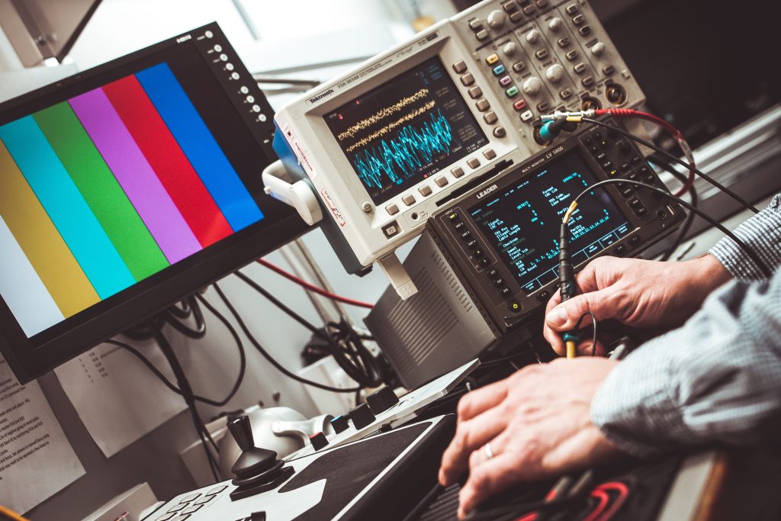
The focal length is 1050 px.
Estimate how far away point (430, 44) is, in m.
1.043
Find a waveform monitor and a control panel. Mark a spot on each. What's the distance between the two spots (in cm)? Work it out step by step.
Waveform monitor: at (406, 130), depth ≈ 103.4 cm
Control panel: at (535, 212), depth ≈ 100.8 cm
Difference in the image plane ≈ 14.9 cm
Depth difference = 103.4 − 100.8 = 2.6 cm
Distance = √(difference in the image plane² + depth difference²) = √(14.9² + 2.6²) = 15.1 cm
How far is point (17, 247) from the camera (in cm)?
103.7
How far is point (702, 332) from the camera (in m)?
0.681
